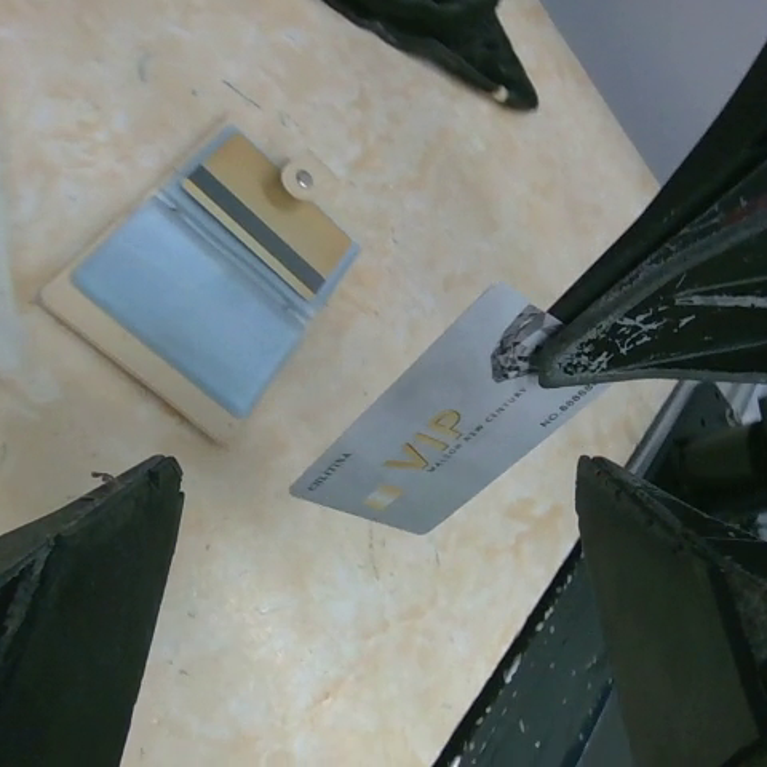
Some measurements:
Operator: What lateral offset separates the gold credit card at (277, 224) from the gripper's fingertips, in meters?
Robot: Left 0.052 meters
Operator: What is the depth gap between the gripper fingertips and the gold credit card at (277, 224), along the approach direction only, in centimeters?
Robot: Approximately 21.4 centimeters
